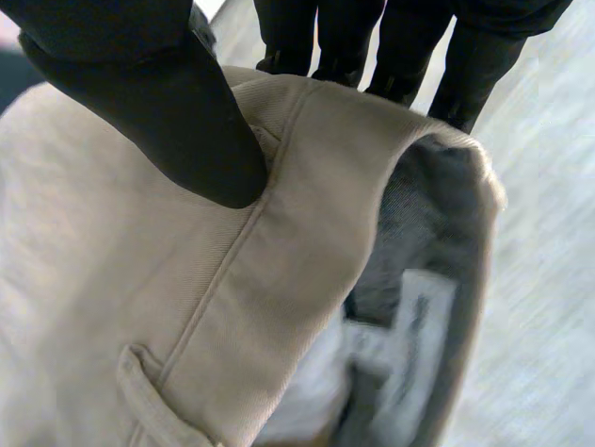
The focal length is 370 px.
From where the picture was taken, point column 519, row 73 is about 61.6 cm away.
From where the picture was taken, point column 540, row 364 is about 56.4 cm away.
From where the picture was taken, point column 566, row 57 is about 59.4 cm away.
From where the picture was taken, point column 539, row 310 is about 57.2 cm away.
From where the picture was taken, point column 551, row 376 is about 55.9 cm away.
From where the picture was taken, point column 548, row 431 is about 55.3 cm away.
